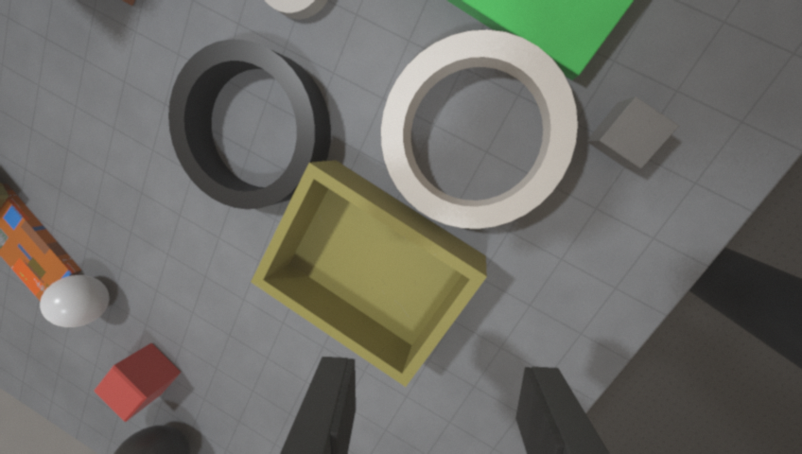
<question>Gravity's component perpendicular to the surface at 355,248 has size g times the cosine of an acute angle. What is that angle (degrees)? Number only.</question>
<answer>0</answer>
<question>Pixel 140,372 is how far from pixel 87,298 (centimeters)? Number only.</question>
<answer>6.8</answer>
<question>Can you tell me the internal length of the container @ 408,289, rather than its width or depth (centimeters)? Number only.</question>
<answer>10.1</answer>
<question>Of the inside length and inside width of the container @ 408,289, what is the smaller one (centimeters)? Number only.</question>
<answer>7.2</answer>
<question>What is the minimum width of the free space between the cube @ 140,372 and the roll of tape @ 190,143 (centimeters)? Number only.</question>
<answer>15.6</answer>
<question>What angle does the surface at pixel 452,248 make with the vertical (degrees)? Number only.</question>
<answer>0</answer>
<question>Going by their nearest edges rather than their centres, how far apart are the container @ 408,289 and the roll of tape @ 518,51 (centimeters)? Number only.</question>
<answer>0.7</answer>
